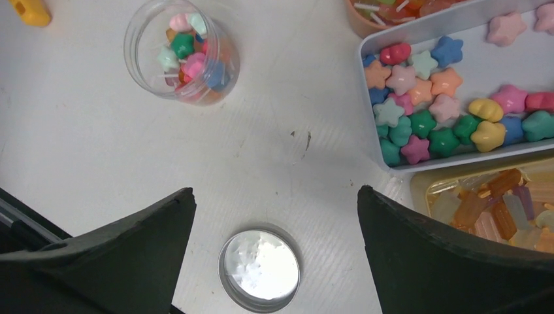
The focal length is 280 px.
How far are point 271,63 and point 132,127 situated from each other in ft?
0.573

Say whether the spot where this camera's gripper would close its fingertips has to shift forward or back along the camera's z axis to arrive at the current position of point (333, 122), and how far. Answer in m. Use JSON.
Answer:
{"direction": "forward", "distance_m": 0.112}

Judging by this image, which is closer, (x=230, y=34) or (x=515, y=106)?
(x=515, y=106)

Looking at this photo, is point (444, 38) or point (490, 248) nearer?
point (490, 248)

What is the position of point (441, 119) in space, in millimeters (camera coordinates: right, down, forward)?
(132, -32, 225)

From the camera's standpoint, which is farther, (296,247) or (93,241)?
(296,247)

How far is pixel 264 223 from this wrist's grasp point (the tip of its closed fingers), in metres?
0.143

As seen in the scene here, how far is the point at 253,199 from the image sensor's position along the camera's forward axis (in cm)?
28.6

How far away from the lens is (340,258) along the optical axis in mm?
267

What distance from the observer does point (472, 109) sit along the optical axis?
21.9 cm

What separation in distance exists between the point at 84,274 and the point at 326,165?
0.222 metres

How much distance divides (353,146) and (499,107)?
11.2 centimetres

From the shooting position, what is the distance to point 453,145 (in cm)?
22.4

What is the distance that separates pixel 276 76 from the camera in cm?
27.3

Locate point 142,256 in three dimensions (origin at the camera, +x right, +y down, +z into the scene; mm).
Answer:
(-44, 31, 90)

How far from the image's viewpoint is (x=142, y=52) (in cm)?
30.2

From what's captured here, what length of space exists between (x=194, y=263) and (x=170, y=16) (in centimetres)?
25.1

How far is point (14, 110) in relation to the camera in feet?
1.189

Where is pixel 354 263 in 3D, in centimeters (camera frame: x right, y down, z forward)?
(7.2, 9.8, 26.4)

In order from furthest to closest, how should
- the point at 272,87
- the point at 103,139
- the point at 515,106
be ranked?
the point at 103,139, the point at 272,87, the point at 515,106

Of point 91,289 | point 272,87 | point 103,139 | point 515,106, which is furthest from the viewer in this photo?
point 103,139

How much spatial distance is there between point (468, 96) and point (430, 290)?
0.209m

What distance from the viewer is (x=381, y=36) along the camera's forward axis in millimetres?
193

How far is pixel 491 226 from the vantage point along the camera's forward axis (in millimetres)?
218

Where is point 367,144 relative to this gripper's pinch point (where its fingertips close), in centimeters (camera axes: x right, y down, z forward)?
(8.3, -3.2, 10.6)

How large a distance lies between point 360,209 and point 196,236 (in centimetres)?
21.6

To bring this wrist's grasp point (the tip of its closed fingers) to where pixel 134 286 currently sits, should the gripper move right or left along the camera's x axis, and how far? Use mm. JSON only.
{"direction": "left", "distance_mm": 43}
